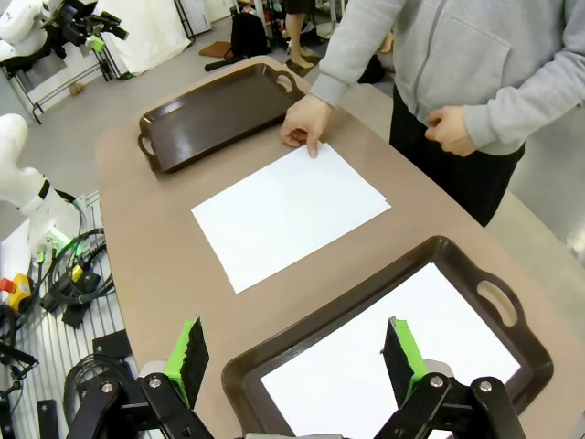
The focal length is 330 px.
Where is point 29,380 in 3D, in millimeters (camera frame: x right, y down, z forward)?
(-671, 383, 575)

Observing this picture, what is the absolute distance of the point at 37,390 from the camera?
0.56 meters

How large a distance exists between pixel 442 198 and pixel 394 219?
0.343 feet

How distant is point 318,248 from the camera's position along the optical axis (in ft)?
1.72

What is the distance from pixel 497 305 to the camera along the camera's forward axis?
1.350 ft

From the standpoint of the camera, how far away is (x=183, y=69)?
9.665ft

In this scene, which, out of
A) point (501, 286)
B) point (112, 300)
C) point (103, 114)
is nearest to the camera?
point (501, 286)

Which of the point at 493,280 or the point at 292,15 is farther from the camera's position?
the point at 292,15

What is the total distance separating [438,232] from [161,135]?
0.68 m

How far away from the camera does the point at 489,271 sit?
0.45m

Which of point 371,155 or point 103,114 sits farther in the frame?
point 103,114

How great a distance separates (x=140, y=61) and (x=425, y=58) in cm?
357.6

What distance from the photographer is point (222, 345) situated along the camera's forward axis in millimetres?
453

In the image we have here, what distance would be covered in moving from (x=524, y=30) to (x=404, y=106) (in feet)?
1.25

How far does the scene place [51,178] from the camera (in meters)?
2.27

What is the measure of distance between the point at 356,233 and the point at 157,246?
35.7 cm

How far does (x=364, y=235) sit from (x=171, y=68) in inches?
131.11

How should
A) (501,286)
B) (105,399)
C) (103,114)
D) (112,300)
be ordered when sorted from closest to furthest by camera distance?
(105,399)
(501,286)
(112,300)
(103,114)

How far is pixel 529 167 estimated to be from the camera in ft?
5.45

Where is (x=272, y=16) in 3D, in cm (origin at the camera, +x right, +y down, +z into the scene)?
(-19.4, -195.8, 259.0)

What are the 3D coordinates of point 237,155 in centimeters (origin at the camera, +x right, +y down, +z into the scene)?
(-12.1, -15.7, 68.3)

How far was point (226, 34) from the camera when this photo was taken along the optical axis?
335.7 cm
